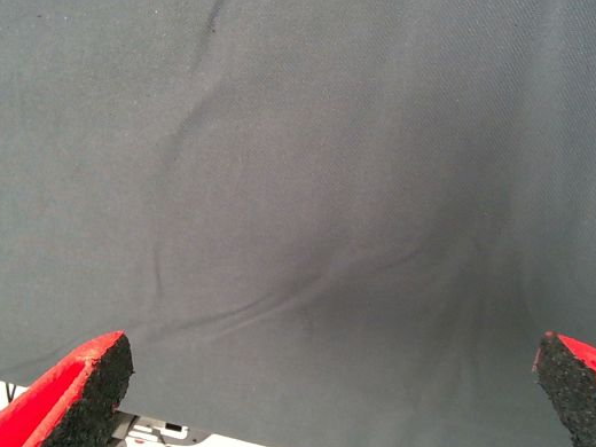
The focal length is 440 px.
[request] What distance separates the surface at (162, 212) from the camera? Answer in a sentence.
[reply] From where the picture was taken, the surface at (162, 212) is about 20.2 centimeters away.
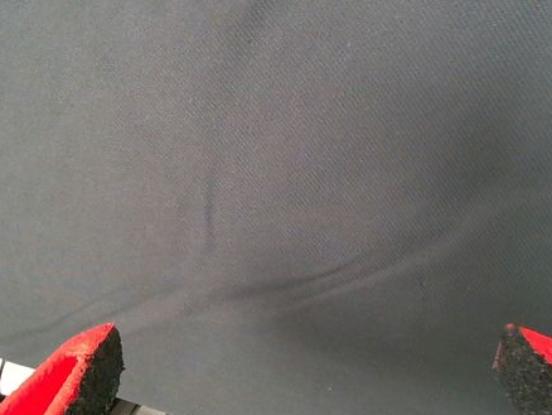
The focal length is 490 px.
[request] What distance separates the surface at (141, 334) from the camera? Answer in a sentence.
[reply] From where the picture was taken, the surface at (141, 334) is about 18.2 centimeters away.
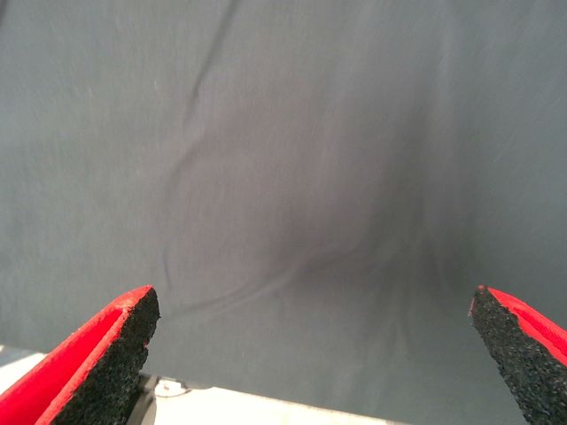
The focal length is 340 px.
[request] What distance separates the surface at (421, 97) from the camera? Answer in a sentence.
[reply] From where the picture was taken, the surface at (421, 97) is about 18.0 centimeters away.
